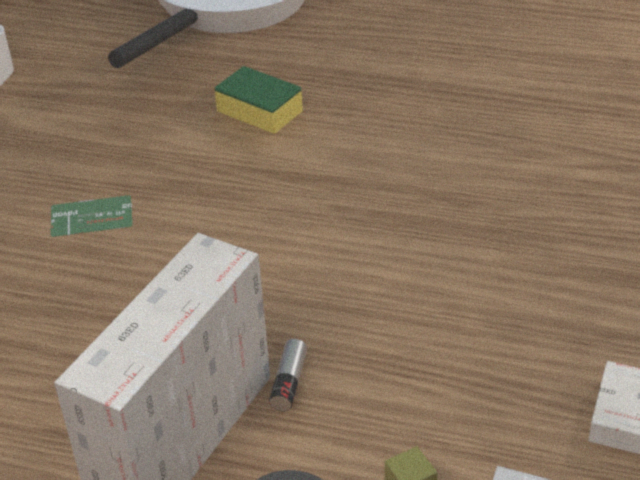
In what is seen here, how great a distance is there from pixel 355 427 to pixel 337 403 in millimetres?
32

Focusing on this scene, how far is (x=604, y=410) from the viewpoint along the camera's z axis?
993 mm

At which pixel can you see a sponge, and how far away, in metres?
[259,99], 1.349 metres

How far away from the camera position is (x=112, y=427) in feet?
2.839

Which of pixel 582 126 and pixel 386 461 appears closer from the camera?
pixel 386 461

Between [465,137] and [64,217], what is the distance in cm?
45.6

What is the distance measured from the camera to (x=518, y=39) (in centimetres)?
149.4

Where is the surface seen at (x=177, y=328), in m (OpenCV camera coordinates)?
(-0.110, 0.068, 0.906)

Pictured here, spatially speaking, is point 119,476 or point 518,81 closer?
point 119,476

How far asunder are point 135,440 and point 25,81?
0.716 meters

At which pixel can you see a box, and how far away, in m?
[170, 369], 0.894 m

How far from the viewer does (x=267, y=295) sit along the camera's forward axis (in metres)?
1.152

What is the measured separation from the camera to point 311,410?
1.038 m

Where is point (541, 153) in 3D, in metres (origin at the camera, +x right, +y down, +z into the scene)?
(0.247, -0.097, 1.310)

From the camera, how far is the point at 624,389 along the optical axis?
101.0 cm

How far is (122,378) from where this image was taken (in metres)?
0.868

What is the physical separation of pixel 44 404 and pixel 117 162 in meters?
0.360

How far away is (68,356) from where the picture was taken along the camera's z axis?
1.099m

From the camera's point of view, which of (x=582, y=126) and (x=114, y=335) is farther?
(x=582, y=126)
